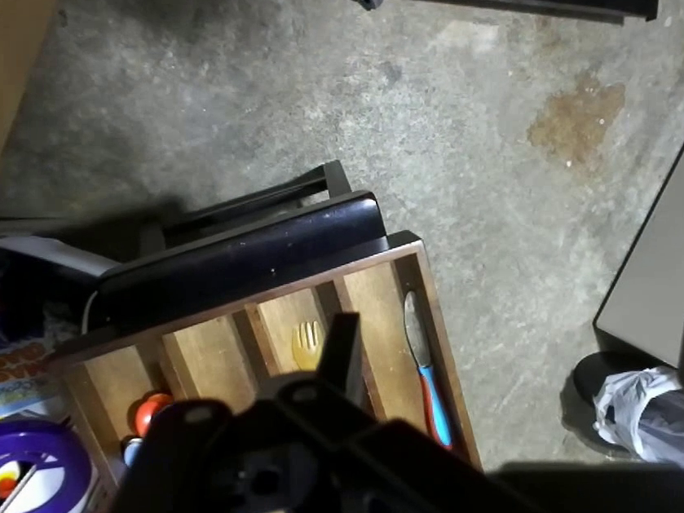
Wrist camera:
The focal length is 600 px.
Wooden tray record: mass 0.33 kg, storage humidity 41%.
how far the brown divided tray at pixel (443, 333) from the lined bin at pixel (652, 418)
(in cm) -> 93.1
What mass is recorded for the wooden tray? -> The wooden tray's recorded mass is 0.33 kg.
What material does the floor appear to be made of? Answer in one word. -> Concrete
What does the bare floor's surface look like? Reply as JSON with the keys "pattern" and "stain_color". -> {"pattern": "mottled", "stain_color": "brown"}
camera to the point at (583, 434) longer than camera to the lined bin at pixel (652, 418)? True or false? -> true
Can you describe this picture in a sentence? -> Seen from above, a wooden tray with compartments holds a yellow fork, a knife with a red and blue handle, and a round red item, with a stained grey floor beyond it and a dark gripper in the foreground.
